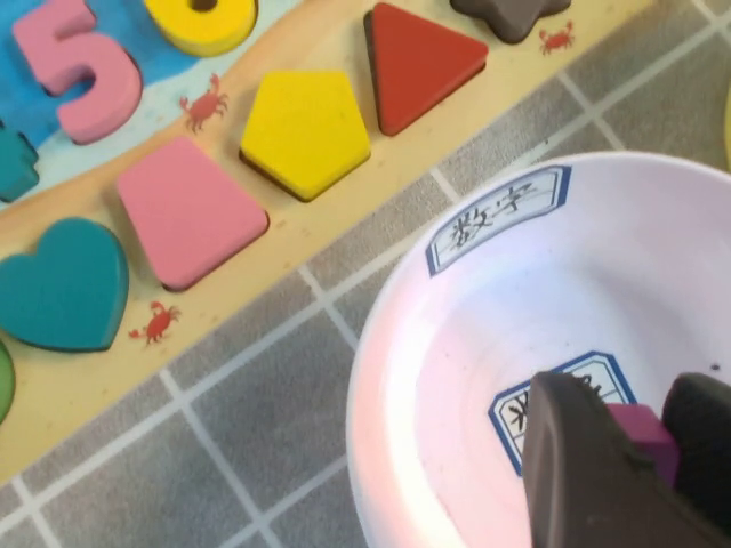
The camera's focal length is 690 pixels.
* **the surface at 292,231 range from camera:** 20.2 cm
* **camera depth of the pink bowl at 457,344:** 19.5 cm
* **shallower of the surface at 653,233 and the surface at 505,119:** the surface at 653,233
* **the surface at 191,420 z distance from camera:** 19.8 cm
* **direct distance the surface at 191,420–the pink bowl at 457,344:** 7.9 cm
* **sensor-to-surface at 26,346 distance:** 19.6 cm
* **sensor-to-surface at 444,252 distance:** 17.3 cm
